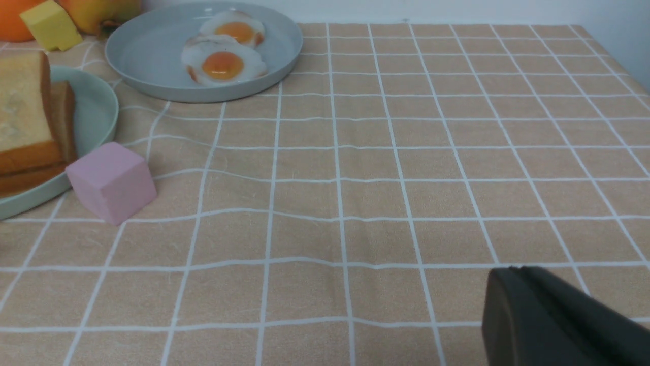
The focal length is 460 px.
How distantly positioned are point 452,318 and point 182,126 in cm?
25.9

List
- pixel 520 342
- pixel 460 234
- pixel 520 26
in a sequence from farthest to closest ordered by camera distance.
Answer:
pixel 520 26, pixel 460 234, pixel 520 342

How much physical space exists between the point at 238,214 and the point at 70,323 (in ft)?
0.368

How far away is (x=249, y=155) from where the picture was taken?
35.8 cm

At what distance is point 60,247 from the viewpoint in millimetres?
287

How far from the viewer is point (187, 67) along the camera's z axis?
43.3 centimetres

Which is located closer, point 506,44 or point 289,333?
point 289,333

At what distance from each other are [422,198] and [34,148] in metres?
0.257

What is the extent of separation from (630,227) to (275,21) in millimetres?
387

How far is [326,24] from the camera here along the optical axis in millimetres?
531

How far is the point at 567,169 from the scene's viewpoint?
13.96 inches

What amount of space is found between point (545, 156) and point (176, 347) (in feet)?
0.976

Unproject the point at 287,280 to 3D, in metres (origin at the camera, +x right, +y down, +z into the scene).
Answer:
(-0.028, 0.053, 0.272)

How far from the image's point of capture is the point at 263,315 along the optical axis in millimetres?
256

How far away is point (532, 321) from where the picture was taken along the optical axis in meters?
0.090

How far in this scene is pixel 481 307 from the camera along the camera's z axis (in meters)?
0.265

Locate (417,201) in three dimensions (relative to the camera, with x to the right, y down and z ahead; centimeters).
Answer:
(5.9, 0.7, 32.5)

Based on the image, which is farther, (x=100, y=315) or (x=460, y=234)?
(x=460, y=234)

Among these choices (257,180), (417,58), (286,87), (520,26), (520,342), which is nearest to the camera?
(520,342)

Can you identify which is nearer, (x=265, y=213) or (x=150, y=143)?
(x=265, y=213)

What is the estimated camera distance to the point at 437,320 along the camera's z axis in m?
0.258

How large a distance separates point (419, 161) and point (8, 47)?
0.433 m

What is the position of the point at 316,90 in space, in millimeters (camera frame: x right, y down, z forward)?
(-17, -94, 428)
